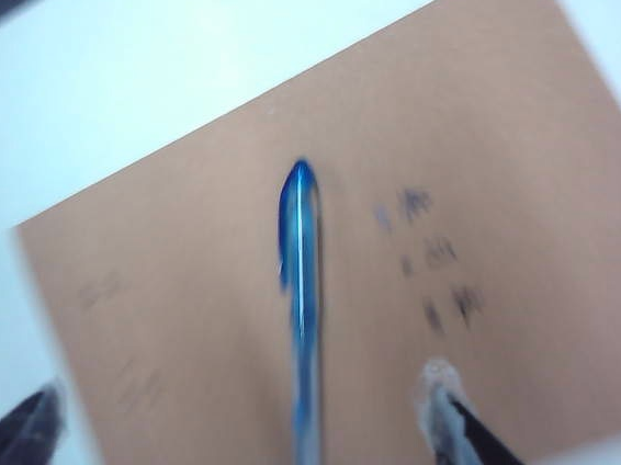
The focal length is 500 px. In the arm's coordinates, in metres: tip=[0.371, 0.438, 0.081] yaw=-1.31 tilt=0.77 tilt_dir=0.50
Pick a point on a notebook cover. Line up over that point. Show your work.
Notebook cover: at (174, 268)
Where the gripper would land: (318, 346)
Offset right in the picture ≈ -0.066 m
Offset up in the picture ≈ 0.030 m
Picture right, in the arm's axes = (cos(yaw), sin(yaw)) = (cos(-1.31), sin(-1.31)) = (0.258, -0.966)
Picture up, in the arm's axes = (-sin(yaw), cos(yaw)) = (0.966, 0.258)
Move = offset right × picture right + offset up × picture up = -0.066 × (0.258, -0.966) + 0.030 × (0.966, 0.258) = (0.012, 0.071) m
New position = tip + move = (0.371, 0.438) + (0.012, 0.071) = (0.383, 0.509) m
Distance to move = √(0.012² + 0.071²) = 0.072 m
Already lined up (within 0.02 m)? 0.072 ≥ 0.02, so no
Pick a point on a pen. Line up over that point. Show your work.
Pen: at (300, 299)
Where the gripper would land: (318, 346)
Offset right in the picture ≈ -0.007 m
Offset up in the picture ≈ 0.017 m
Picture right, in the arm's axes = (cos(yaw), sin(yaw)) = (cos(-1.31), sin(-1.31)) = (0.258, -0.966)
Picture up, in the arm's axes = (-sin(yaw), cos(yaw)) = (0.966, 0.258)
Move = offset right × picture right + offset up × picture up = -0.007 × (0.258, -0.966) + 0.017 × (0.966, 0.258) = (0.015, 0.011) m
New position = tip + move = (0.371, 0.438) + (0.015, 0.011) = (0.386, 0.449) m
Distance to move = √(0.015² + 0.011²) = 0.019 m
Already lined up (within 0.02 m)? 0.019 < 0.02, so yes
